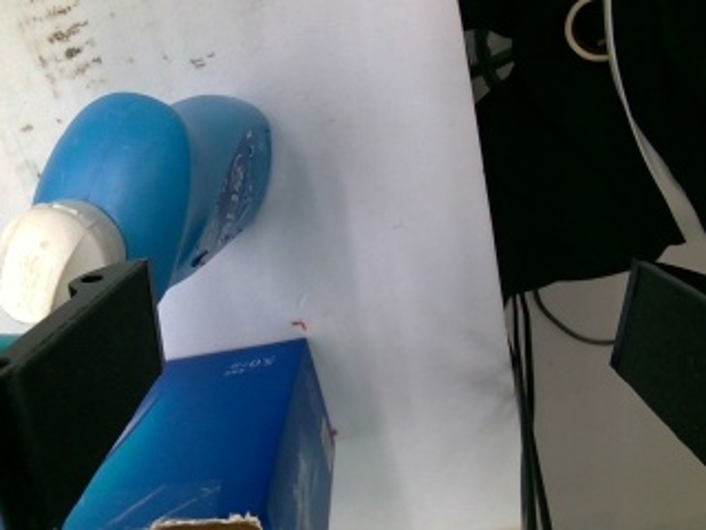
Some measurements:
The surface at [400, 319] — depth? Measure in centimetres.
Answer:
about 35.0 centimetres
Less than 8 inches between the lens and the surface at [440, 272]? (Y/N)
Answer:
N
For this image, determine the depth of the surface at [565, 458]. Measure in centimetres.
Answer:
about 119.3 centimetres
